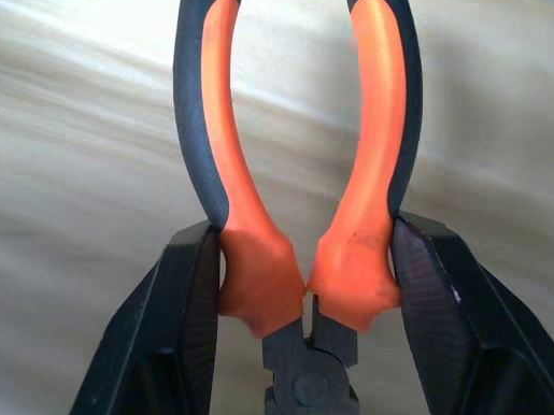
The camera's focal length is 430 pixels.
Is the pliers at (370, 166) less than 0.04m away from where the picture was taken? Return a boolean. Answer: false
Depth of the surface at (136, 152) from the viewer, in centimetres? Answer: 16.6cm
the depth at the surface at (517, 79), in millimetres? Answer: 179mm
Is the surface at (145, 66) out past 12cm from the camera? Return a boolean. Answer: true
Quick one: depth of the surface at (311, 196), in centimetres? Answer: 16.4cm
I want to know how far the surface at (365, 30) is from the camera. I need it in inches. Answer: 3.6in
